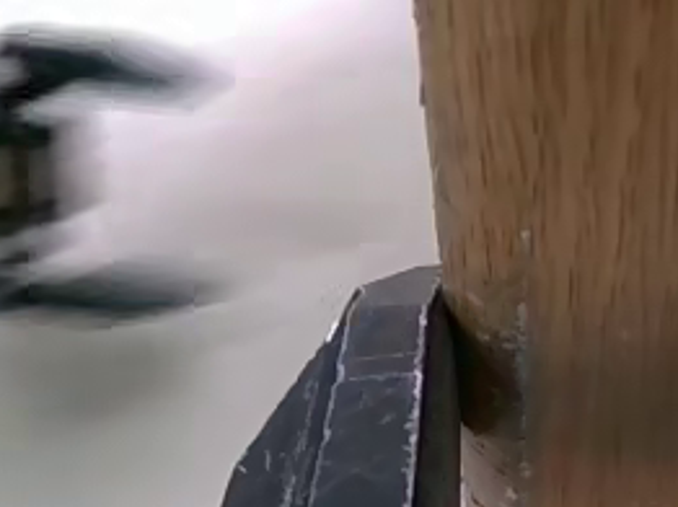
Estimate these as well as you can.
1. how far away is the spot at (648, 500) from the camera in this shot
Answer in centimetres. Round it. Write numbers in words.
ten centimetres
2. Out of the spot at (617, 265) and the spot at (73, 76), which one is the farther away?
the spot at (73, 76)
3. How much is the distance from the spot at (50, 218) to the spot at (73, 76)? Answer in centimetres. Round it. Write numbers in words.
five centimetres
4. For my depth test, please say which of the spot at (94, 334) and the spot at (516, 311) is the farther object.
the spot at (94, 334)
